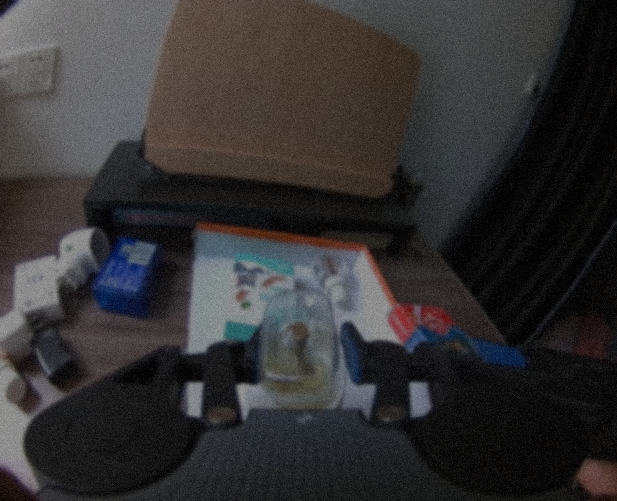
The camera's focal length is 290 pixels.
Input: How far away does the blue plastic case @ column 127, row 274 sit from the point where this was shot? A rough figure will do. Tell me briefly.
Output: 0.25 metres or so.
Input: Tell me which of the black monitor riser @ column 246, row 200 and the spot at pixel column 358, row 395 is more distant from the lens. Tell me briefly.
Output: That's the black monitor riser @ column 246, row 200.
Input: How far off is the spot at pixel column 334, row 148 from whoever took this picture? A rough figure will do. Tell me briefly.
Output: I'd estimate 0.41 metres.
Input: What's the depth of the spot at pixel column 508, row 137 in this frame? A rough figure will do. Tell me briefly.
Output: Estimated at 0.68 metres.
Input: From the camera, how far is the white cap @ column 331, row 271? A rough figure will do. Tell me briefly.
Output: It's about 0.38 metres away.
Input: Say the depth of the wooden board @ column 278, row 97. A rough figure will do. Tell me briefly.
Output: The wooden board @ column 278, row 97 sits about 0.34 metres away.
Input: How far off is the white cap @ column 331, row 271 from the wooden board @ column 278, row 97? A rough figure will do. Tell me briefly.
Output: Approximately 0.25 metres.
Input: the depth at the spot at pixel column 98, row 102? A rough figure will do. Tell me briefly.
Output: That's 0.33 metres.
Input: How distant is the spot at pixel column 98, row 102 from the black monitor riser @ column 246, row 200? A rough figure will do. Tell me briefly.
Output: About 0.34 metres, straight-line.
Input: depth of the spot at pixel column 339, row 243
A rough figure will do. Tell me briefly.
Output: 0.39 metres, roughly.
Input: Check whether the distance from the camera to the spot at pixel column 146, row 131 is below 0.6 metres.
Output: yes
